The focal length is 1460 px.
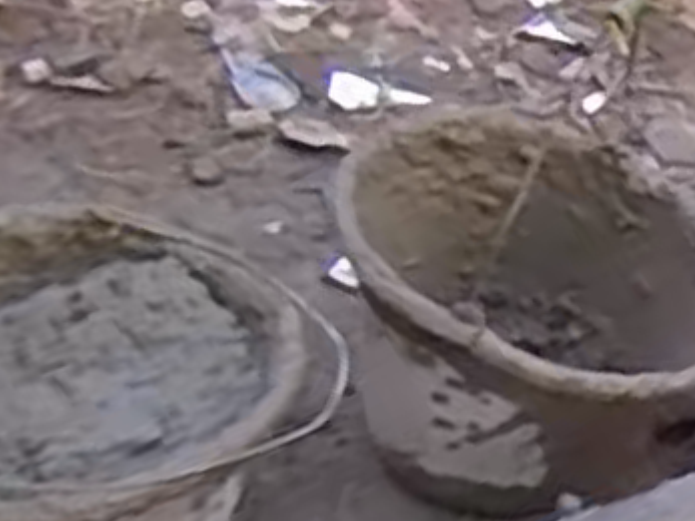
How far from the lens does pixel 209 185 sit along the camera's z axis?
1.379m

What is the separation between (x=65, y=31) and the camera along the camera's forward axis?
5.084 feet

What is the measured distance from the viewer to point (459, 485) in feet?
3.573

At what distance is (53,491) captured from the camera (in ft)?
2.767

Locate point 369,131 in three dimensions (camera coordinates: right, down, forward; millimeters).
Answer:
(23, -128, 1456)

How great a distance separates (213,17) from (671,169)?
0.512 m

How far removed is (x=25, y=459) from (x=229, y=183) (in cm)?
52.3

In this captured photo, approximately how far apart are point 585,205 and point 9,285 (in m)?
0.418

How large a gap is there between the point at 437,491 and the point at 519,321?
17.0cm

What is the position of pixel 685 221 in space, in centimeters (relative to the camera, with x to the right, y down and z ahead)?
(25.4, -2.9, 107.7)

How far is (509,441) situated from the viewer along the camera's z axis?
1015 millimetres

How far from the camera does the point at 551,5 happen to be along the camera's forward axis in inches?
62.57

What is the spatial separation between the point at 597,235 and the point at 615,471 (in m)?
0.192

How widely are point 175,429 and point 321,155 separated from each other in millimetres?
538

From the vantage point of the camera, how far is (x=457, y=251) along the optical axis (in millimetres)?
1167

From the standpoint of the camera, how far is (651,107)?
4.780ft

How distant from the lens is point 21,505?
0.834m

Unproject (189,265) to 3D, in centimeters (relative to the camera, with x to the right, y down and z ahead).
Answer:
(-10.2, 0.3, 101.4)
